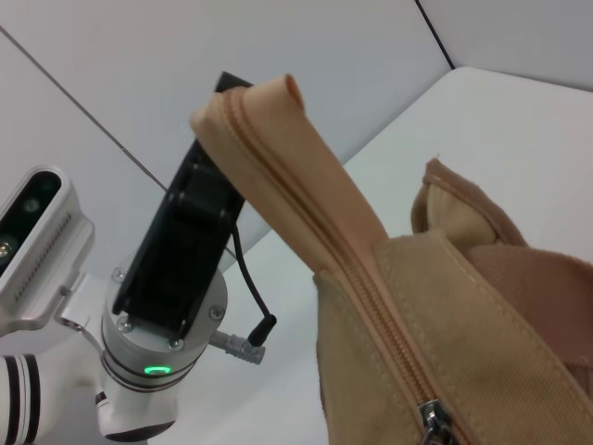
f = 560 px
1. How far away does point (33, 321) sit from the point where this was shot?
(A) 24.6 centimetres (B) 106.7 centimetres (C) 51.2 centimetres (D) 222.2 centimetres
(A) 24.6 centimetres
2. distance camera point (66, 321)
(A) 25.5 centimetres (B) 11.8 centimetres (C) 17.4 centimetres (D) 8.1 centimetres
(A) 25.5 centimetres
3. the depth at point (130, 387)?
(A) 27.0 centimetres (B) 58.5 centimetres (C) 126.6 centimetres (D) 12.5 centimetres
(A) 27.0 centimetres
